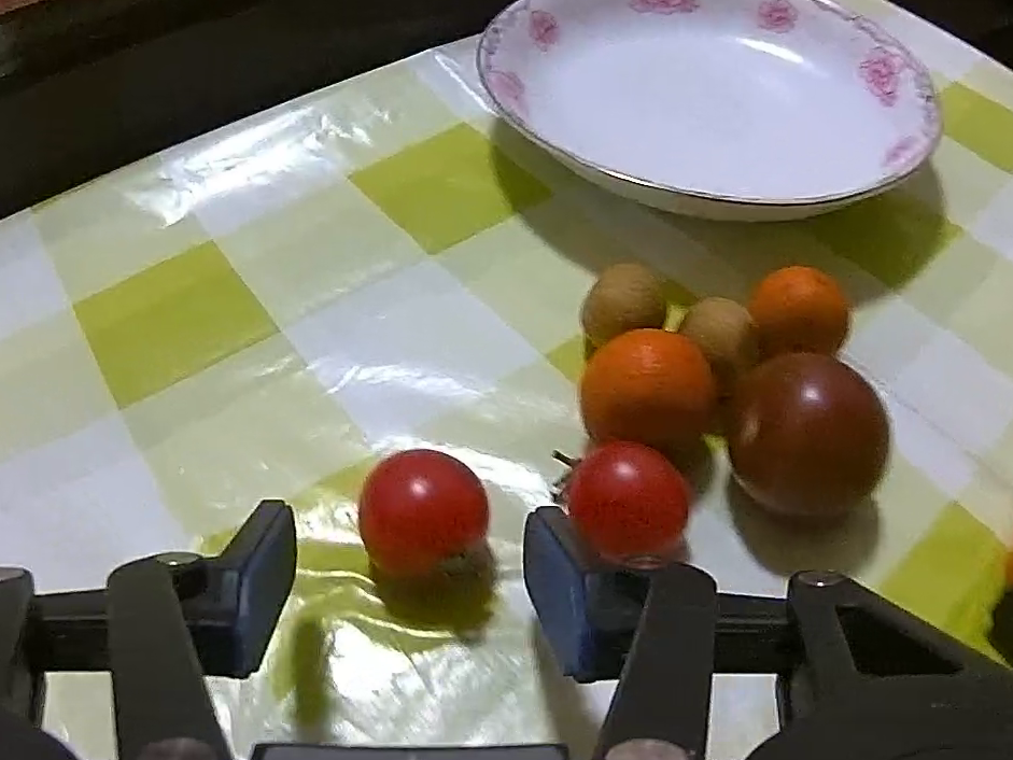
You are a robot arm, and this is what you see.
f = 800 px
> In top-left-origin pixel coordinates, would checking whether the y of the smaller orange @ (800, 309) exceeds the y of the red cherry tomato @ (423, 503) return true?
no
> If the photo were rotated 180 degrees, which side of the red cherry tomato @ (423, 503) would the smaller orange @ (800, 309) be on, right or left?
left
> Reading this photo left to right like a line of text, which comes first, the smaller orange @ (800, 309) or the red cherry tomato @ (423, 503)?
the red cherry tomato
